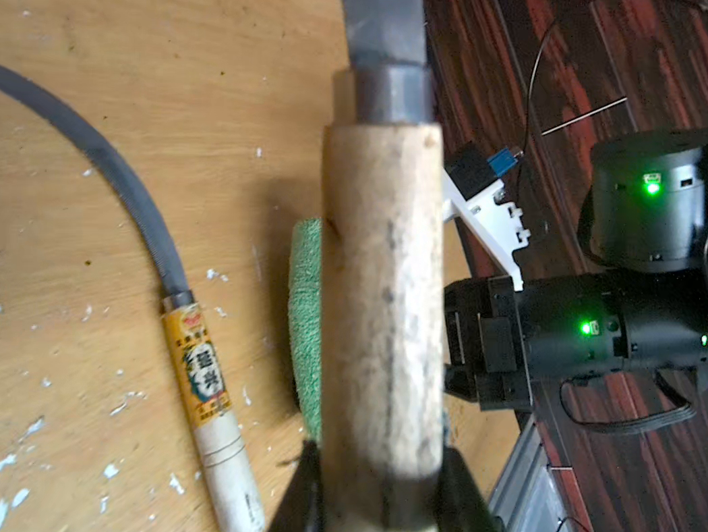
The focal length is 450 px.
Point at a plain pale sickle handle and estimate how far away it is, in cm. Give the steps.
Position in the image: (390, 411)
Edges: (322, 367), (442, 367)
Size in the image = 442 - 322 = 120 px
Real size ≈ 1.8 cm
Distance = focal length × real size / size in the image = 450 × 1.8 / 120 = 6.8 cm
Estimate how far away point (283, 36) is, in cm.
45.0
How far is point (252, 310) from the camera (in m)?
0.323
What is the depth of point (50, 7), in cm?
26.6
